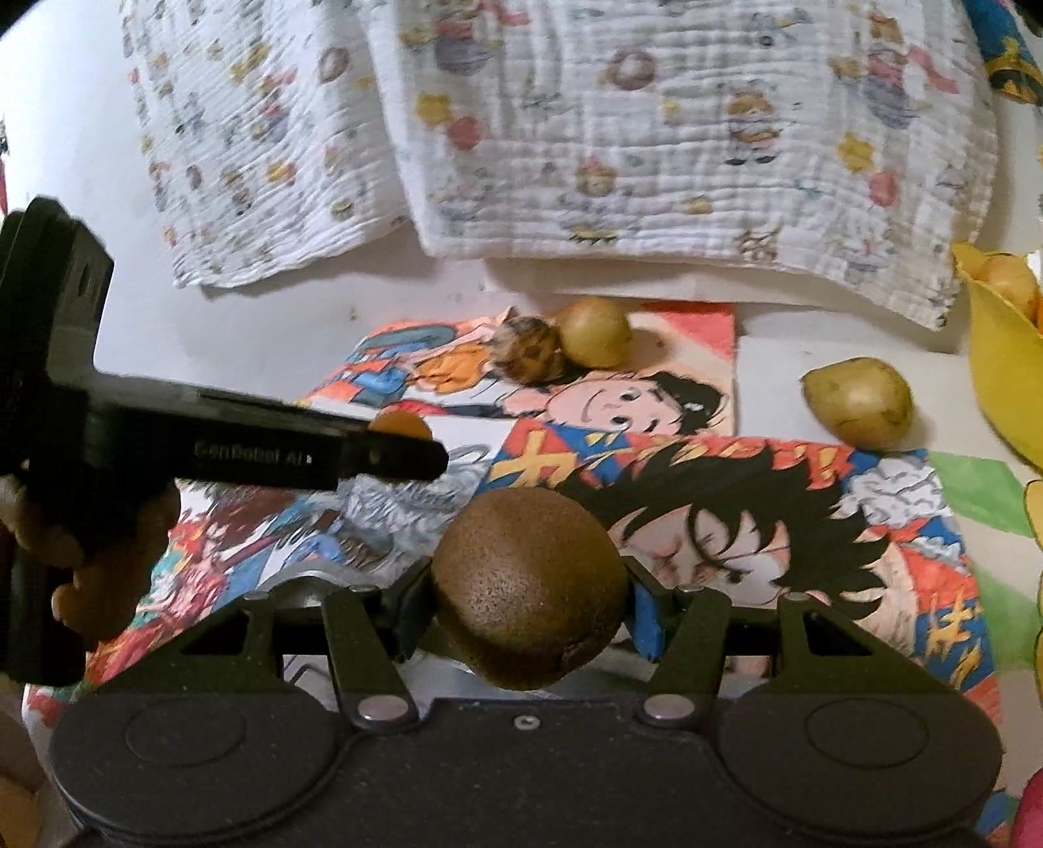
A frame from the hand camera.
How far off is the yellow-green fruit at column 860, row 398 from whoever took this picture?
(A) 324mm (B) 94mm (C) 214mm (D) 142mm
C
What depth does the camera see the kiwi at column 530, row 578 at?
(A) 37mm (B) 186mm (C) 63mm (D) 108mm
D
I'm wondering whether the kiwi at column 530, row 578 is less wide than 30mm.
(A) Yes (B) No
B
